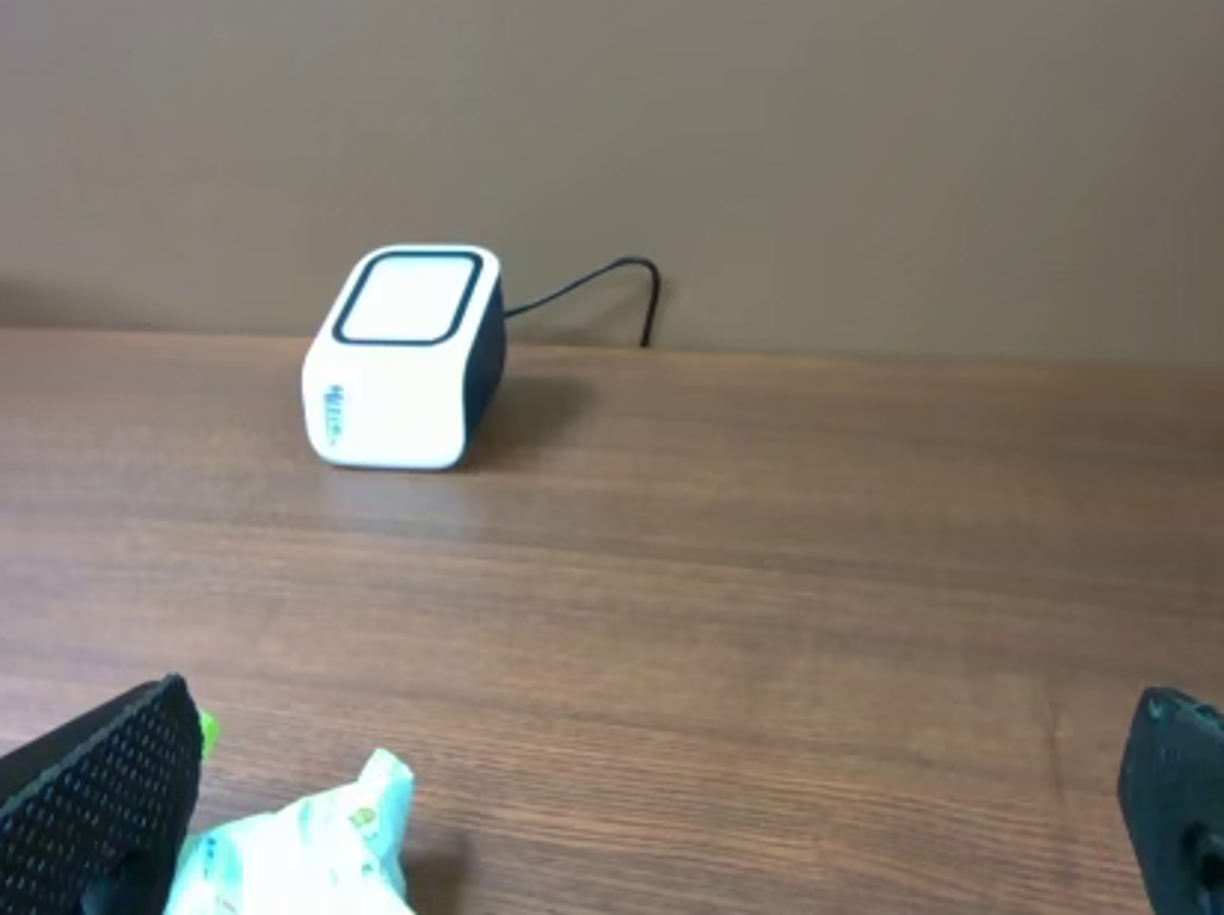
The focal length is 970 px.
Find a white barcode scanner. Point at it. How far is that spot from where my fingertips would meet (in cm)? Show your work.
Where the fingertips would meet: at (658, 731), depth ≈ 9.5 cm
White barcode scanner: at (404, 368), depth ≈ 49.2 cm
Forward = object depth - fingertip depth = 49.2 - 9.5 = 39.7 cm
Right of the fingertips ≈ -13.1 cm
Down from the fingertips ≈ -4.0 cm
Distance = √(forward² + right² + down²) = √(39.7² + (-13.1)² + (-4.0)²) = 42.0 cm
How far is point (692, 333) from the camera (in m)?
0.638
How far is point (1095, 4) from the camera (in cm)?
51.3
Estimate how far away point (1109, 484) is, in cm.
47.2
